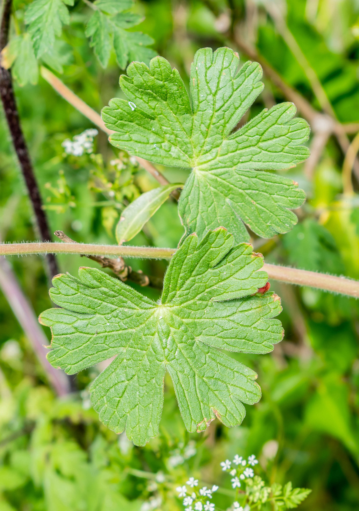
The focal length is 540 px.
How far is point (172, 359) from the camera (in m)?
0.141
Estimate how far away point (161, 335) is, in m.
0.142
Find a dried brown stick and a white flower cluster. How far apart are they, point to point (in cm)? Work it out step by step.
Dried brown stick: pixel (118, 266), depth ≈ 15.1 cm
White flower cluster: pixel (239, 468), depth ≈ 15.1 cm
Gap across the image ≈ 6.6 cm
Depth gap = 15.1 − 15.1 = 0.0 cm
Straight-line distance = √(gap across the image² + depth gap²) = √(6.6² + 0.0²) = 6.6 cm
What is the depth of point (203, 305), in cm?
14.1
